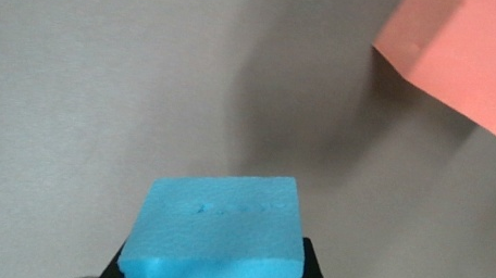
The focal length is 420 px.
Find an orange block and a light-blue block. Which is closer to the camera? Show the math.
Orange block: pixel (488, 32), depth ≈ 15.6 cm
Light-blue block: pixel (211, 262), depth ≈ 13.4 cm
Compare the depths: 13.4 < 15.6
Answer: light-blue block
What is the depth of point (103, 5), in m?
0.208
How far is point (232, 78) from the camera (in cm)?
22.0
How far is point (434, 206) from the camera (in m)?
0.248
